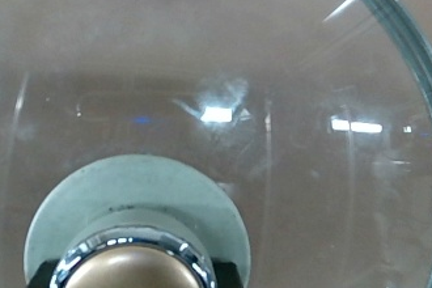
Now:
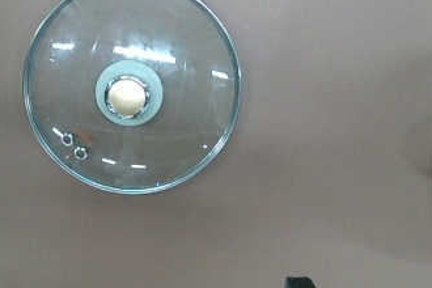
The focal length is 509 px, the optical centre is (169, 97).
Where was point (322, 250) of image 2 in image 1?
out of view
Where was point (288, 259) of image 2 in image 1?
out of view
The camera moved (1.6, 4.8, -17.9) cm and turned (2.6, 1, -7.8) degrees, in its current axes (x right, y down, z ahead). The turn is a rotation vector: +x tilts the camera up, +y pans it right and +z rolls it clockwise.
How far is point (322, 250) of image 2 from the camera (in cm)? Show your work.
In image 1: out of view, so can't triangulate
Depth by eye: about 58.7 cm
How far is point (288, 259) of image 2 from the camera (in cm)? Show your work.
In image 1: out of view, so can't triangulate
Depth by eye: about 58.9 cm
